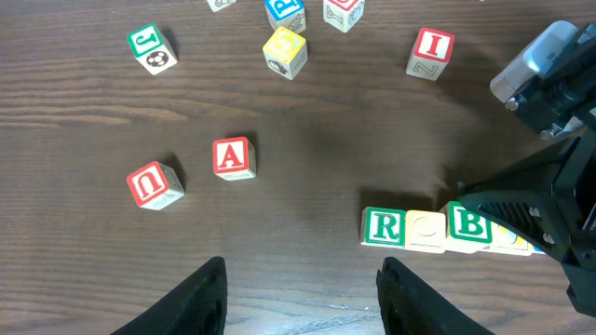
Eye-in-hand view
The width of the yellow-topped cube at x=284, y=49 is 1.6 inches.
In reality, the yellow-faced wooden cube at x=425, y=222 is 1.2 inches wide.
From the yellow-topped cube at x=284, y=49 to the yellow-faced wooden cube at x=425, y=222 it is 7.5 inches.
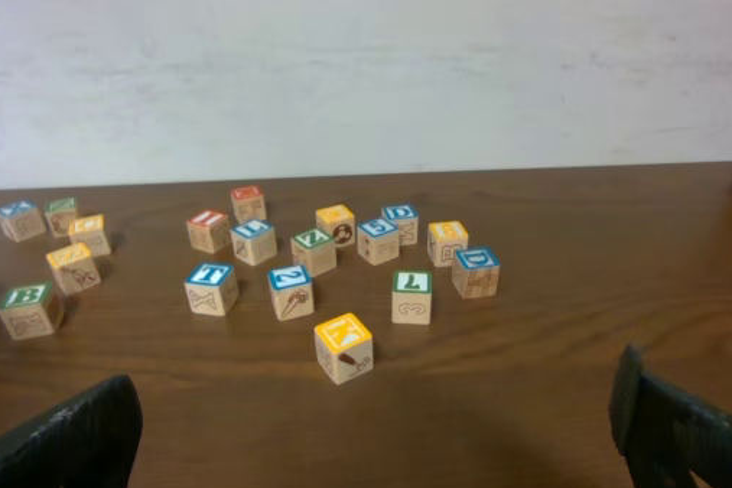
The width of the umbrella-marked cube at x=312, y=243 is 1.6 inches.
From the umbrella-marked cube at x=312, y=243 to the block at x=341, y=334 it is 4.9 inches.
